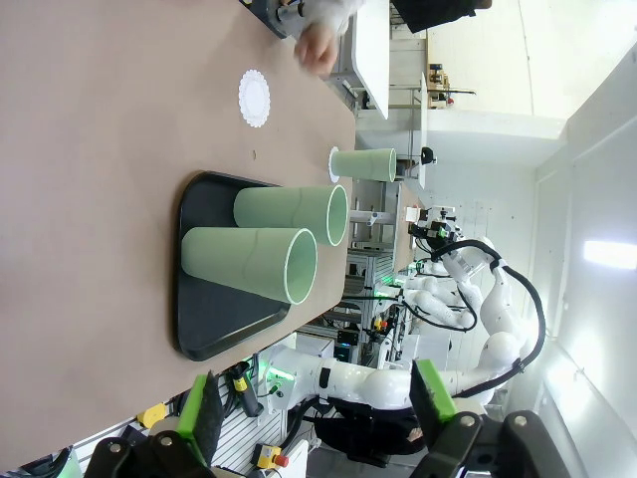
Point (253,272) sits 38.3 cm from the camera.
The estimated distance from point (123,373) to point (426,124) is 400.9 cm.
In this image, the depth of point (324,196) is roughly 47.2 cm.
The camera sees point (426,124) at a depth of 379.3 cm.
